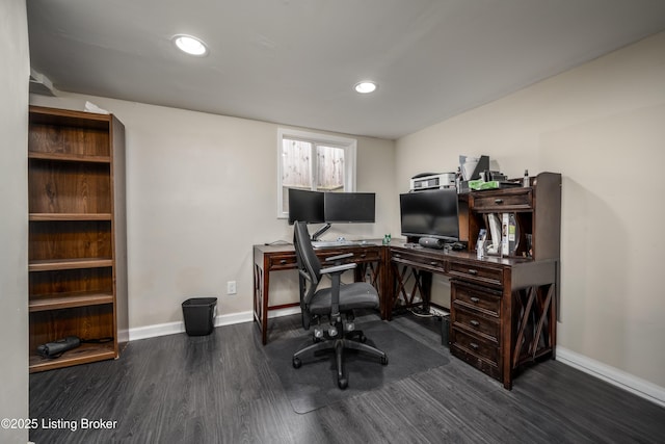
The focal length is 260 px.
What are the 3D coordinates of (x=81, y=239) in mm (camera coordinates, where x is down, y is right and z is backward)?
(151, -2141, -2199)

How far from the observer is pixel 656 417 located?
145 cm

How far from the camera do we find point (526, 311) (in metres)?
1.82

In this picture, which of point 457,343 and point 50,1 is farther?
point 457,343

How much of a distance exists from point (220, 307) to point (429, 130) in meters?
3.11

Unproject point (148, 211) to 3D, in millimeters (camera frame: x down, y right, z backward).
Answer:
(-99, -1753, -2449)

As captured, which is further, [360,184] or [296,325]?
[360,184]

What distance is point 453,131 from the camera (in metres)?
2.80

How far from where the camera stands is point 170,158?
2.52 metres

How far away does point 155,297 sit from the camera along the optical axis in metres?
2.48

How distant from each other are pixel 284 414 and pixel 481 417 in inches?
43.8

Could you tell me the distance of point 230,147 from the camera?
9.04ft

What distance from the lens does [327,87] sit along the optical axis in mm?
2143

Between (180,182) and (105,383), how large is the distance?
1.69 meters

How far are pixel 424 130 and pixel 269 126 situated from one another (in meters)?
1.86

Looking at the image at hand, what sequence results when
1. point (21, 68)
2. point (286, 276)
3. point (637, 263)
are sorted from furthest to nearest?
point (286, 276) → point (637, 263) → point (21, 68)

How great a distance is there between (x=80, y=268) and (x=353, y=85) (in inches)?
106

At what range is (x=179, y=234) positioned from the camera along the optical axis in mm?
2566

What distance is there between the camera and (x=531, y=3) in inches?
50.8

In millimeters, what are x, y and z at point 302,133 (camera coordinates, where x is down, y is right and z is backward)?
(-1058, -355, -3086)

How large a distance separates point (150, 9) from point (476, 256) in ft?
8.50

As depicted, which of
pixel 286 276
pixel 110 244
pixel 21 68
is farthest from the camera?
pixel 286 276

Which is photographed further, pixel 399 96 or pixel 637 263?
pixel 399 96
